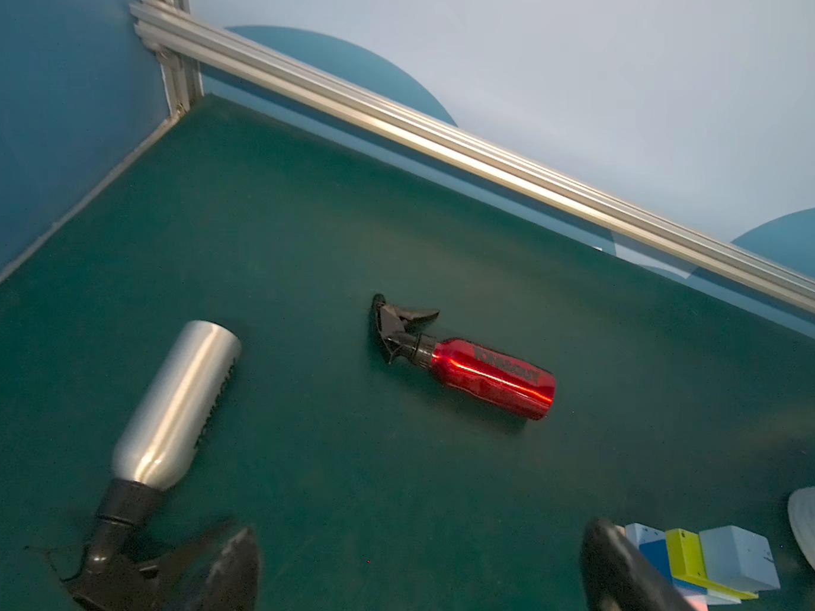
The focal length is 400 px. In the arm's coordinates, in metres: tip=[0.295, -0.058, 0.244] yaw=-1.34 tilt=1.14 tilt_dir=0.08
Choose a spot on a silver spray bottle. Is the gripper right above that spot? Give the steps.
Silver spray bottle: at (179, 405)
Spot straight below the gripper: (311, 605)
Error right in the image ≈ -0.109 m
Error up in the image ≈ 0.103 m
Image right, in the arm's axes = (cos(yaw), sin(yaw)) = (cos(-1.34), sin(-1.34)) = (0.229, -0.973)
Image up, in the arm's axes = (-sin(yaw), cos(yaw)) = (0.973, 0.229)
Move = error right × image right + error up × image up = -0.109 × (0.229, -0.973) + 0.103 × (0.973, 0.229) = (0.075, 0.130) m
New position = tip + move = (0.295, -0.058) + (0.075, 0.130) = (0.370, 0.072) m
Length of the move = √(0.075² + 0.130²) = 0.150 m
Lined up (within 0.02 m)? 0.150 ≥ 0.02, so no
